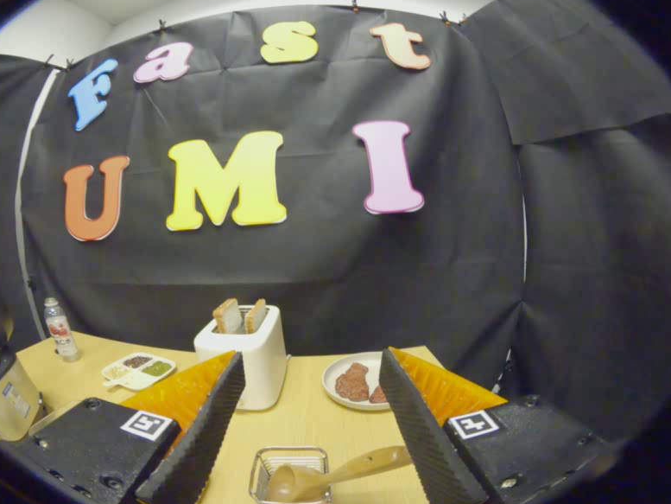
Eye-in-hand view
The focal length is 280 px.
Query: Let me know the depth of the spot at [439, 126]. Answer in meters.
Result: About 0.722 meters
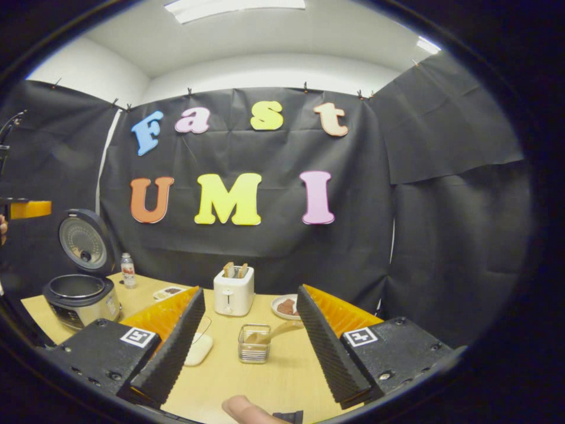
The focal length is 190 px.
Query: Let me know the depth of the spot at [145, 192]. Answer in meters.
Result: About 0.890 meters
